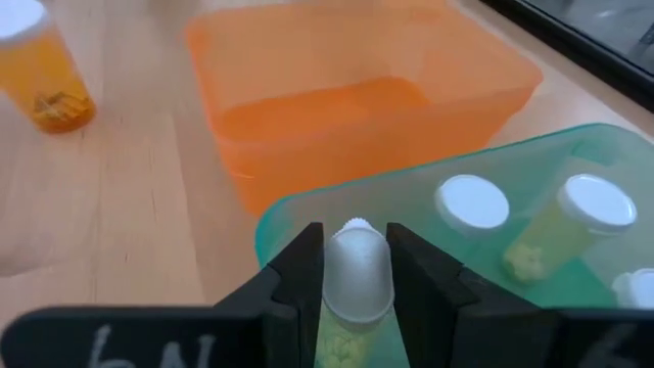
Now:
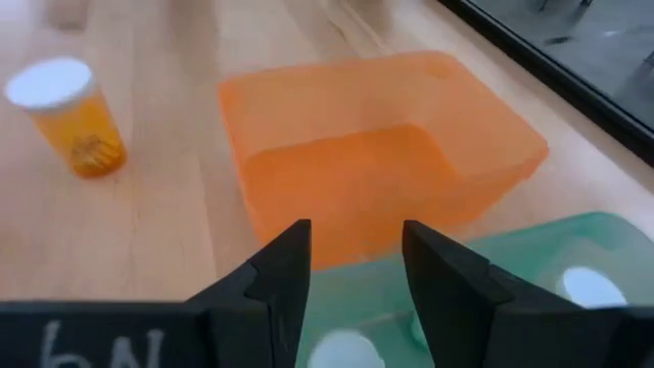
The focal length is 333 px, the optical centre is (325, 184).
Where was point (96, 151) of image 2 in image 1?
[59, 103]
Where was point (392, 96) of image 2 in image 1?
[377, 45]
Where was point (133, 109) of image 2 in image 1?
[104, 68]
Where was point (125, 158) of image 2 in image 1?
[93, 114]
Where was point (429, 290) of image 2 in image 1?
on the gripper
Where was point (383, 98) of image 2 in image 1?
[368, 48]
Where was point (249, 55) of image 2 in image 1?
hidden
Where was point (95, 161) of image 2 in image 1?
[58, 113]
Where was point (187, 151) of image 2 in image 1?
[161, 106]
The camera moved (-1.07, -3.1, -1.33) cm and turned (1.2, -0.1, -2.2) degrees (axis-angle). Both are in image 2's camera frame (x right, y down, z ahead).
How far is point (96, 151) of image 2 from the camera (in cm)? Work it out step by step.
Same point in image 1: (59, 103)
Lens distortion: small
Without the rotation = (59, 103) rotated by (-1.2, 0.1, 2.2) degrees = (64, 100)
Disparity in y = 100 - 151 = -51 px
Pixels from centre = 100 - 184 = -84 px
Depth = (focal length × move down - pixels from centre × move ahead) / disparity = (333 × (-3.1) - (-84) × (-1.33)) / (-51) = (-1032.3 - 111.72) / (-51) = -1144.02 / (-51) = 22.4 cm
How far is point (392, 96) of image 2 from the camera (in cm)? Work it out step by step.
Same point in image 1: (377, 45)
Lens distortion: small
Without the rotation = (377, 45) rotated by (-1.2, 0.1, 2.2) degrees = (382, 55)
Disparity in y = 55 - 96 = -41 px
Pixels from centre = 55 - 184 = -129 px
Depth = (focal length × move down - pixels from centre × move ahead) / disparity = (333 × (-3.1) - (-129) × (-1.33)) / (-41) = (-1032.3 - 171.57) / (-41) = -1203.87 / (-41) = 29.4 cm
